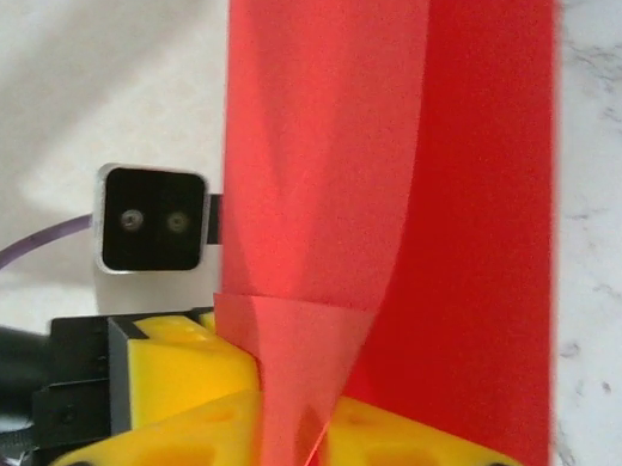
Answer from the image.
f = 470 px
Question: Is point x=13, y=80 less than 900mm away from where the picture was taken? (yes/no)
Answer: yes

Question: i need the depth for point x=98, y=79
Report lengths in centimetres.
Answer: approximately 64.2cm

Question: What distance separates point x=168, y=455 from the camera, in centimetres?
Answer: approximately 7.0cm

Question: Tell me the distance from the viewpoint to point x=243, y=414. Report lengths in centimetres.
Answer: approximately 7.8cm

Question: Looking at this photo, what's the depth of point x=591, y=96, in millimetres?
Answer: approximately 260mm

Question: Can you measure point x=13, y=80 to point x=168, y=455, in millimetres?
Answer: approximately 705mm

